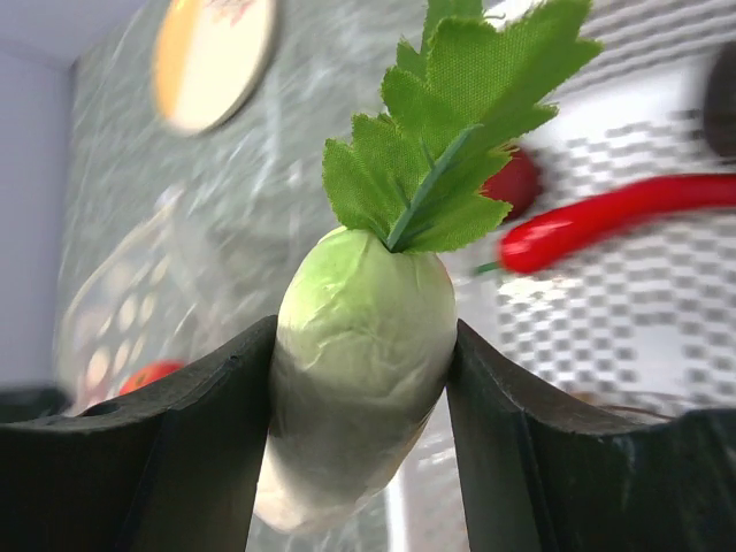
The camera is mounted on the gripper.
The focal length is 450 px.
Euclidean distance the surface at [25, 244] to the surface at [135, 504] (centimeters) ... 80.8
estimated depth of the surface at [25, 244] (centimeters) ... 68.8
foreground pick, the surface at [602, 104] vs the surface at [664, 25] ... surface at [664, 25]
the surface at [602, 104] to the surface at [194, 16] dist (centimeters) ... 47.1
closer: the surface at [194, 16] or the surface at [135, 504] ... surface at [135, 504]
